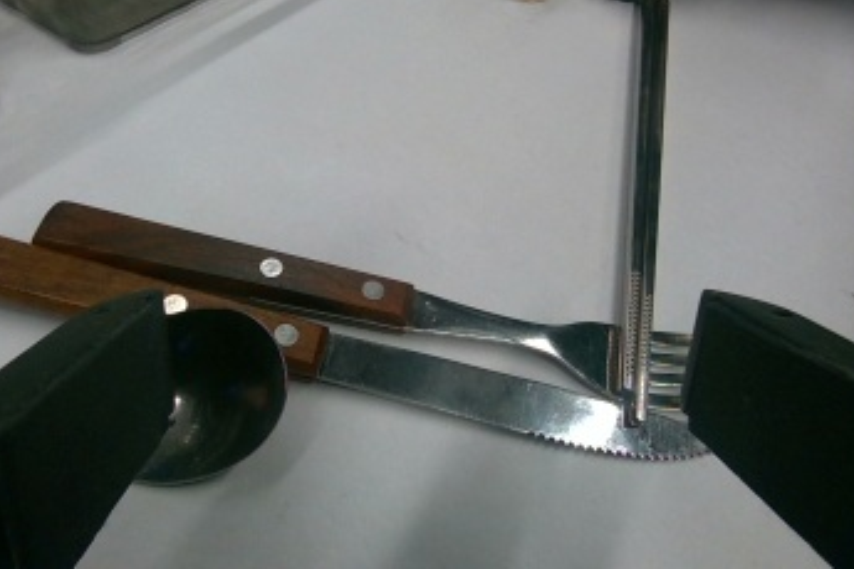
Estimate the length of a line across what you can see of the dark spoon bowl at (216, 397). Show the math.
Real size ≈ 3.4 cm
Edges: (203, 478), (236, 313)
Size in pixels = sqrt((236 - 203)^2 + (478 - 313)^2) = 168 px
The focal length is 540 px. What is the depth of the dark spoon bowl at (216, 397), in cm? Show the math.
Distance = focal length * real size / size in pixels = 540 * 3.4 / 168 = 10.9 cm
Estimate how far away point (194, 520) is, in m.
0.110
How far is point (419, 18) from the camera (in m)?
0.238
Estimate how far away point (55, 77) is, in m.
0.182
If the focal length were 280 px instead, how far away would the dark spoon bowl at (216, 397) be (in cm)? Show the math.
Distance = focal length * real size / size in pixels = 280 * 3.4 / 168 = 5.7 cm
